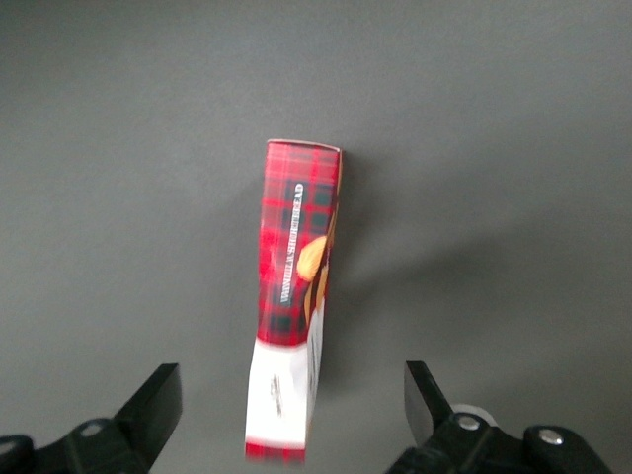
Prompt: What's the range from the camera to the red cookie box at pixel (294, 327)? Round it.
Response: Roughly 23 cm

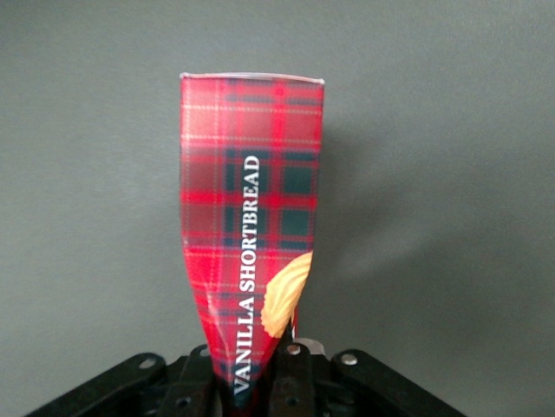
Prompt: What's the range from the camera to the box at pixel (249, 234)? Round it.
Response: Roughly 10 cm

